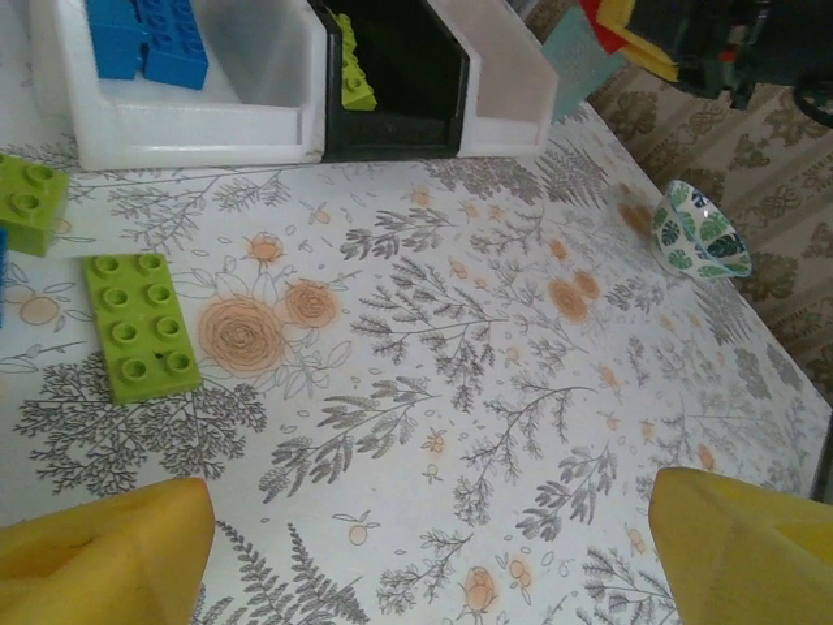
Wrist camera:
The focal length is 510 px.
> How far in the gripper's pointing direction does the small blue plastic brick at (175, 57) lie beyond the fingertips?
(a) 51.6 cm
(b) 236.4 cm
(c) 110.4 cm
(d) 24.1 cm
d
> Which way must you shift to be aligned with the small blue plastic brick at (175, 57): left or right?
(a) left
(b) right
a
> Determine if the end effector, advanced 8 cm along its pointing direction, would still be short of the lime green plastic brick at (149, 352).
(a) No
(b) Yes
b
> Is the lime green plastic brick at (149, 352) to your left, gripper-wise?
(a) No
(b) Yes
b
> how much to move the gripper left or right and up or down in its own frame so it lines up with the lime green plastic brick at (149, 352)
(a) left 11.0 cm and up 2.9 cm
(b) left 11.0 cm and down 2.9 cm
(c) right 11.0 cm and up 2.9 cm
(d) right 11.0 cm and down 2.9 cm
b
